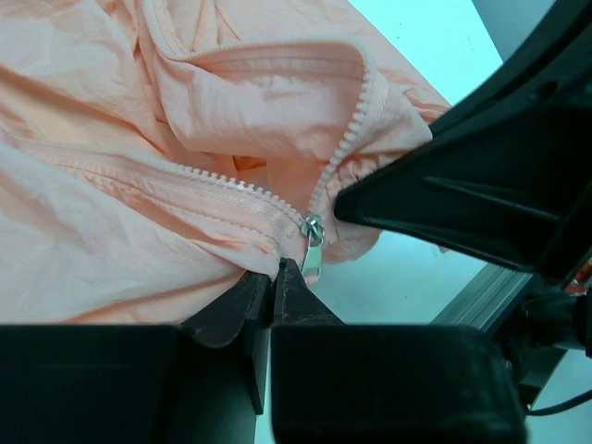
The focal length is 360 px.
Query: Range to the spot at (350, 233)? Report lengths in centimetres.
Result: 16.0 cm
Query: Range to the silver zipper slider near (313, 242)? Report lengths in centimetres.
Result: 15.3 cm
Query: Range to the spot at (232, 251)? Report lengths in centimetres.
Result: 14.9 cm
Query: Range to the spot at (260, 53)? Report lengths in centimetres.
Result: 18.2 cm
